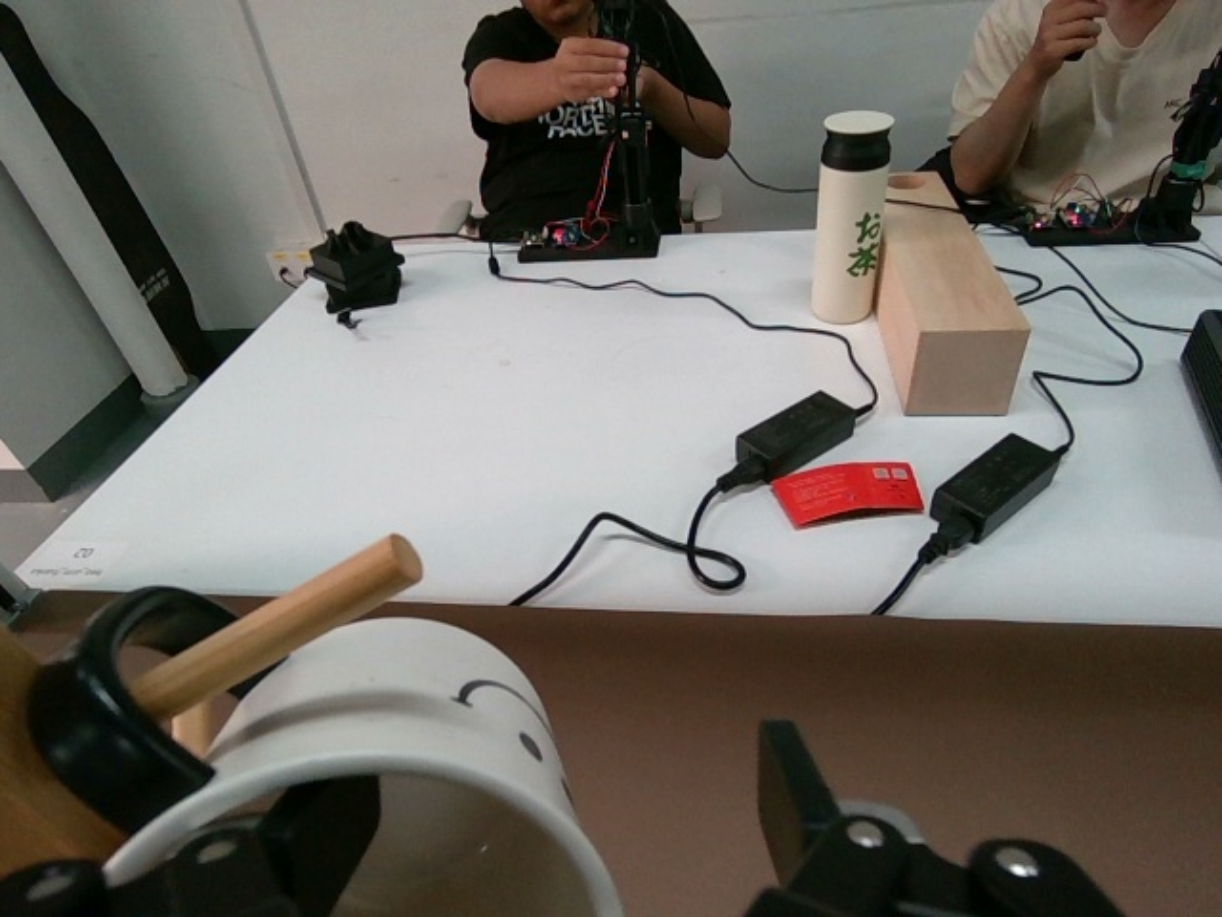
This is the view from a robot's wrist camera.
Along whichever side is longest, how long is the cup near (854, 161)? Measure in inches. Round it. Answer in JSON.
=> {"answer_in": 8}
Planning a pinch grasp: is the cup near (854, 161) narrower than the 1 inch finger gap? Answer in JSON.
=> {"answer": false}
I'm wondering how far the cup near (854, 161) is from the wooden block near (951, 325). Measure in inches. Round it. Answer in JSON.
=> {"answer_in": 8}
